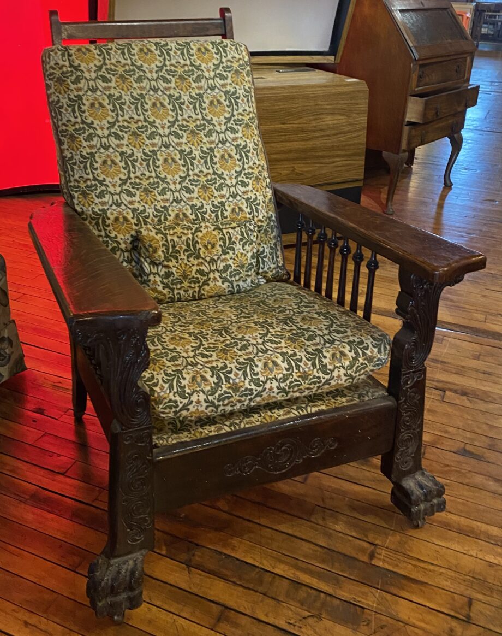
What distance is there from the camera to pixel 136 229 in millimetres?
1621

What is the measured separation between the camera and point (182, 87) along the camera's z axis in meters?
1.67

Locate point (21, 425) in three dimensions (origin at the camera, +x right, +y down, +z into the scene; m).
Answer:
(-0.64, 0.30, 1.92)

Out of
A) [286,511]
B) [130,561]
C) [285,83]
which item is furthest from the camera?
[285,83]

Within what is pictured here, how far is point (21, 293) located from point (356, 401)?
1638 mm

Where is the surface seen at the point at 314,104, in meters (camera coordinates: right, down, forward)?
(0.27, -0.91, 2.97)

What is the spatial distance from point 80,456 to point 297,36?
7.99ft

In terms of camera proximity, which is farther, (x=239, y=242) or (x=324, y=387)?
(x=239, y=242)

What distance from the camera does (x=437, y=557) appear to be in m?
1.50

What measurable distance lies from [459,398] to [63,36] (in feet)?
4.81

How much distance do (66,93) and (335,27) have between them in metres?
2.20

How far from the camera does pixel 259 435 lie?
53.6 inches

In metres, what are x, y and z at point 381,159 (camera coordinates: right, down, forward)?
(0.83, -1.01, 4.41)

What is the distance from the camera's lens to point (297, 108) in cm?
294

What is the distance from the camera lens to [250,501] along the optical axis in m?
1.66

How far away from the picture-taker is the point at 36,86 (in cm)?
346

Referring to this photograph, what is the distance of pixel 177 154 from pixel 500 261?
1.93 meters

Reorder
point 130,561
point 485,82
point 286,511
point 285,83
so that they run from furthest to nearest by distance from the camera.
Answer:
point 485,82 > point 285,83 > point 286,511 > point 130,561

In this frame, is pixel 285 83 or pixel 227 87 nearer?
pixel 227 87

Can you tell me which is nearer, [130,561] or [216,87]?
[130,561]

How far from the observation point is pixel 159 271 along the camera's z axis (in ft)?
5.34

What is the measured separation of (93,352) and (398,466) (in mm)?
712

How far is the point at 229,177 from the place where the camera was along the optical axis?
1715mm
